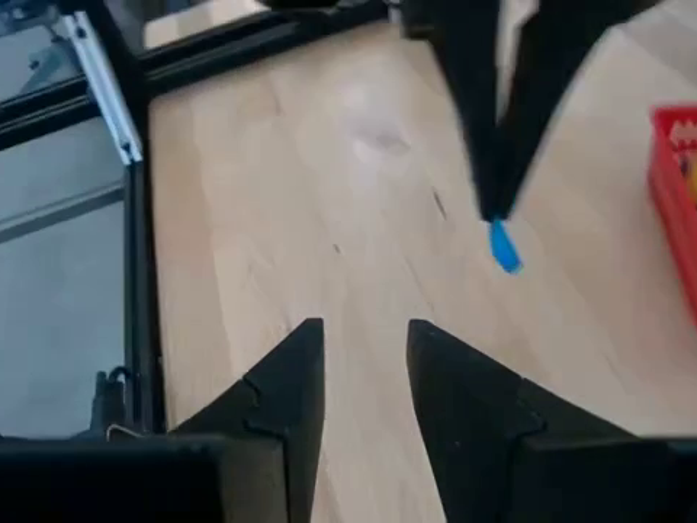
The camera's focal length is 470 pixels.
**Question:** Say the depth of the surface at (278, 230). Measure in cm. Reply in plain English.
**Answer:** In camera coordinates, the surface at (278, 230) has a depth of 38.6cm.

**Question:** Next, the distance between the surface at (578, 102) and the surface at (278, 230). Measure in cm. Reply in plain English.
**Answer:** Measured point to point, the surface at (578, 102) and the surface at (278, 230) are 28.1cm apart.

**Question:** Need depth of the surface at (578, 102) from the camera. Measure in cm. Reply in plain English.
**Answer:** The z-distance from the camera to the surface at (578, 102) is 41.3cm.

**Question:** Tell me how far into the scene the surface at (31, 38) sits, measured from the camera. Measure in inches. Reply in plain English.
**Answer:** The estimated depth of the surface at (31, 38) from the camera is 100.0in.

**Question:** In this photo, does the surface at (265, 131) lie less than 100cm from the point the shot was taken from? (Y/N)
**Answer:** Y

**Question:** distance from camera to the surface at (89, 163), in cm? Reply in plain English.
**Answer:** Seen from the camera, the surface at (89, 163) lies at a depth of 186.7cm.

